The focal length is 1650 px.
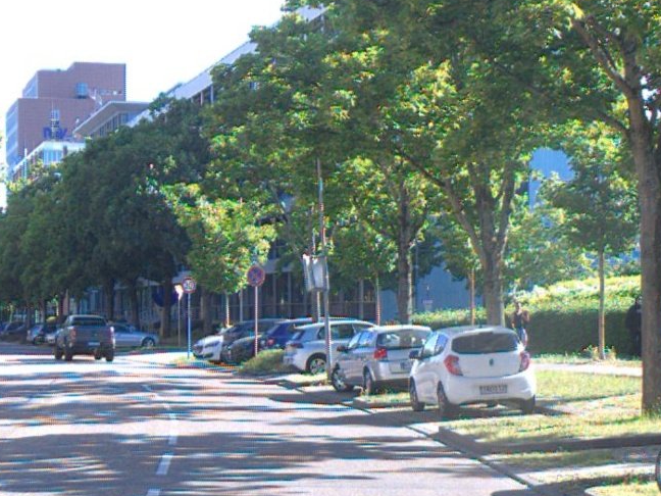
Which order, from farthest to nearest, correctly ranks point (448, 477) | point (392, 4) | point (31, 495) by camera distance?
1. point (392, 4)
2. point (448, 477)
3. point (31, 495)

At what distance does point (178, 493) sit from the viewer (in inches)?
596

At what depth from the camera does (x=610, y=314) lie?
5027cm

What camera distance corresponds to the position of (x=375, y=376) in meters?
35.6

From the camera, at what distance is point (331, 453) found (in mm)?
20308

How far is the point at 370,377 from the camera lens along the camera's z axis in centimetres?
3593

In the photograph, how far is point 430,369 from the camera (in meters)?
29.0

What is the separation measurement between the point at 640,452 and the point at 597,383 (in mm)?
14084

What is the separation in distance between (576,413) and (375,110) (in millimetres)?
8138

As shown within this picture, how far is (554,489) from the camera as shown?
15925mm

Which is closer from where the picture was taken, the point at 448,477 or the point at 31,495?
the point at 31,495

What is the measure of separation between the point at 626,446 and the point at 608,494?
600 centimetres

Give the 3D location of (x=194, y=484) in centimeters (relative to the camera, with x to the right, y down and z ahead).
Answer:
(-135, 223, 1623)

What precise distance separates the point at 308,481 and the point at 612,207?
2673 cm

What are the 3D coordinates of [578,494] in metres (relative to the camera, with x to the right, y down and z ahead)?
(2.32, 2.20, 15.37)

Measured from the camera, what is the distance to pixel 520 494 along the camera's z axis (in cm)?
1566

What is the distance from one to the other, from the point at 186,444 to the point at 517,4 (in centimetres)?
684

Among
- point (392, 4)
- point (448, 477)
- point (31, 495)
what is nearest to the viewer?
point (31, 495)

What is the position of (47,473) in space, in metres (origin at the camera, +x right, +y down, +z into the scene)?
(-3.05, 2.31, 17.60)

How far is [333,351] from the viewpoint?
4487cm

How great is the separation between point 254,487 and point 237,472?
180cm

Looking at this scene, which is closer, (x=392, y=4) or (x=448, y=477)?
(x=448, y=477)
